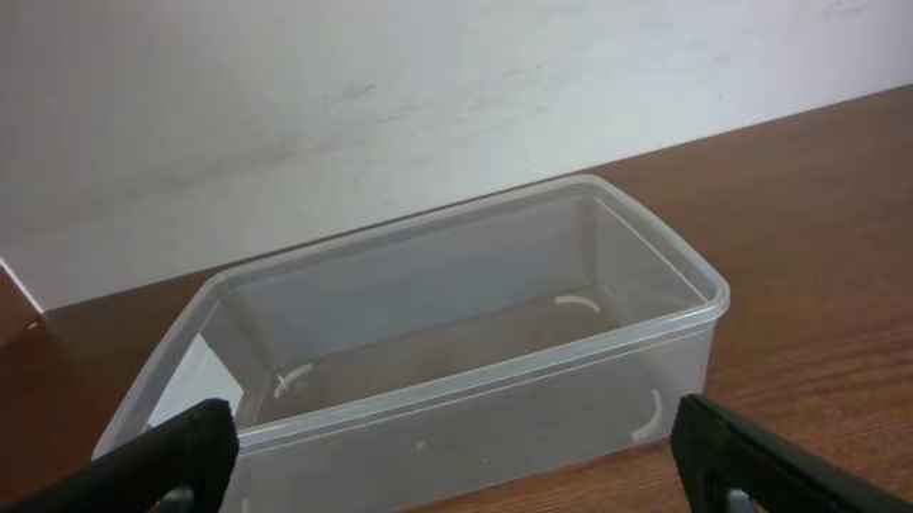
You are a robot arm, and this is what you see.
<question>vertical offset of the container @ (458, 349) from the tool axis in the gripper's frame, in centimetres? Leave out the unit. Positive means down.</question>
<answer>16.0</answer>
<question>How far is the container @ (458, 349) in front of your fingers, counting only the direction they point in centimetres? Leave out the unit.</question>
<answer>23.3</answer>
